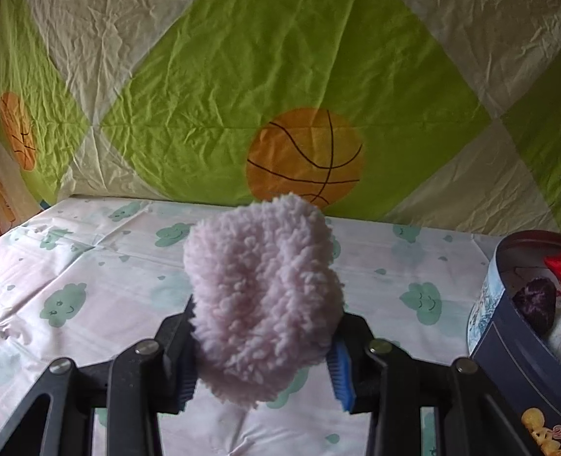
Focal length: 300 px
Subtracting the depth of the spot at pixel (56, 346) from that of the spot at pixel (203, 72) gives 5.4 in.
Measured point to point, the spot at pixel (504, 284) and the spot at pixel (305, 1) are 13.2 in apart.
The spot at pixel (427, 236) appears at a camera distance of 14.6 in.
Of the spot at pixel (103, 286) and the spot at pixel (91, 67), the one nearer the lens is the spot at pixel (103, 286).
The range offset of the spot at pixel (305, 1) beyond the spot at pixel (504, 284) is 3.7 in.
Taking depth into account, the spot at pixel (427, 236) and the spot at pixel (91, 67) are 21.2 in apart.
